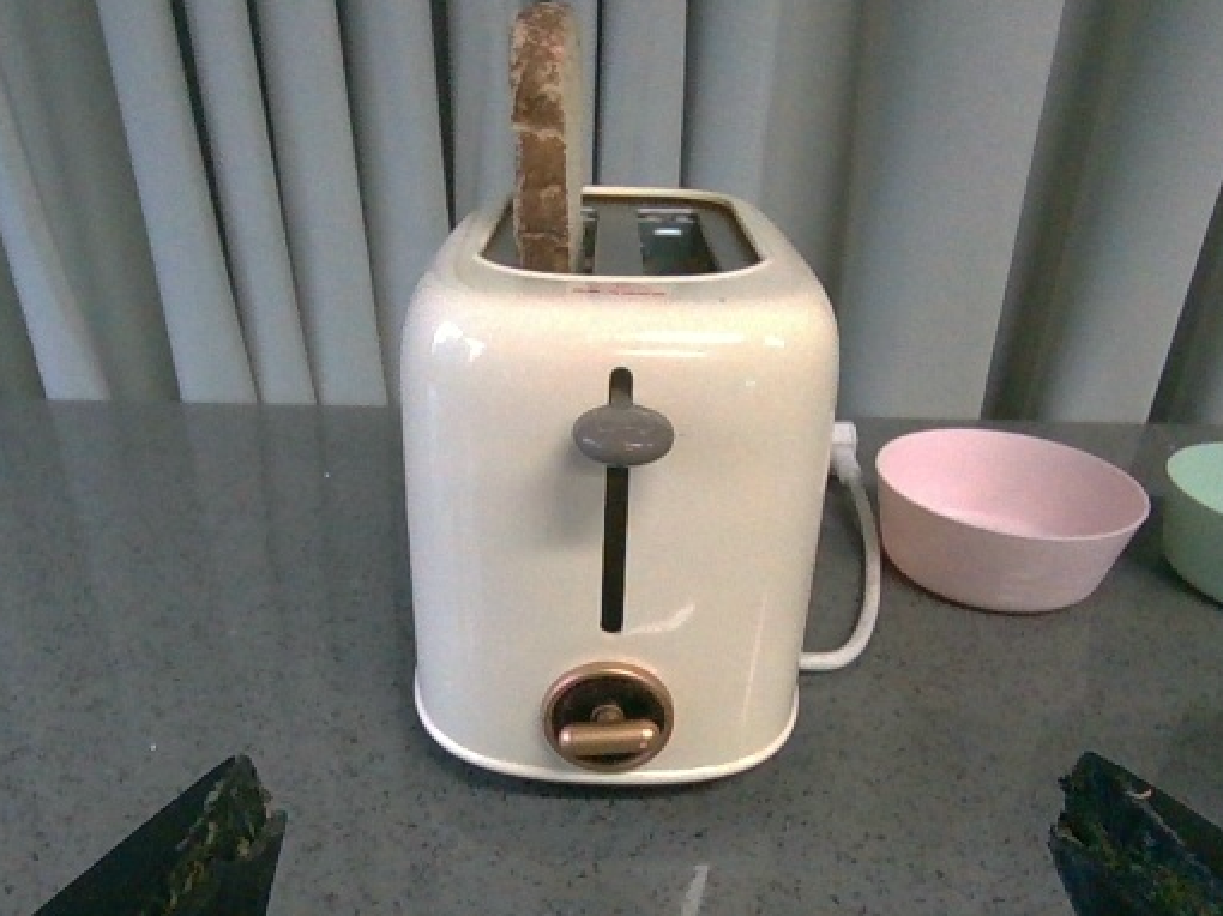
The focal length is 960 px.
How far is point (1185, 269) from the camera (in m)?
0.569
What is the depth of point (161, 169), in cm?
54.4
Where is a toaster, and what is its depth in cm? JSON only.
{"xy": [619, 423], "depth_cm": 22.5}
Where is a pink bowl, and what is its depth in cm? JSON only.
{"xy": [1008, 552], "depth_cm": 38.9}
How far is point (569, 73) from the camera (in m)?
0.290
